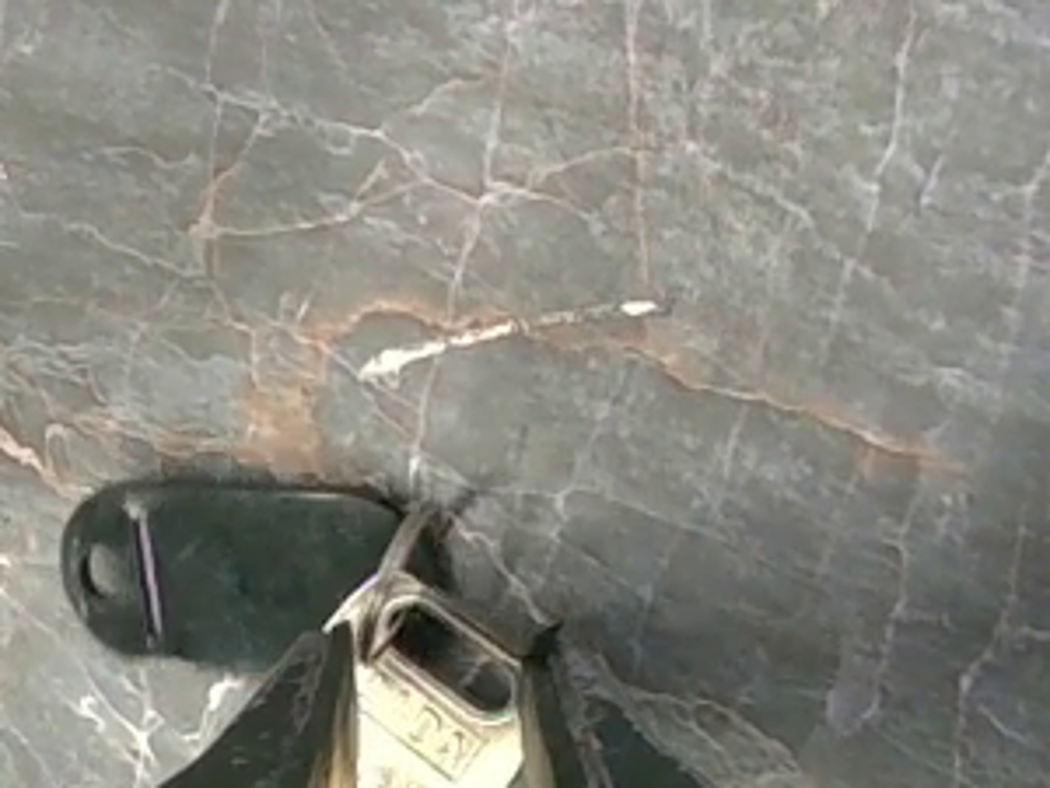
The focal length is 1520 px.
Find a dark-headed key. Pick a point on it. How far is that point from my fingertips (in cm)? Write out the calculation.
Where the fingertips would meet: pixel (438, 663), depth ≈ 15.0 cm
Dark-headed key: pixel (204, 569), depth ≈ 16.9 cm
Forward = object depth − fingertip depth = 16.9 − 15.0 = 1.9 cm
Right of the fingertips ≈ -2.6 cm
Down from the fingertips ≈ -0.8 cm
Total distance = √(forward² + right² + down²) = √(1.9² + (-2.6)² + (-0.8)²) = 3.3 cm
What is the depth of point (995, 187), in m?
0.12
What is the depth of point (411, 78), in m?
0.15
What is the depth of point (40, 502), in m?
0.18
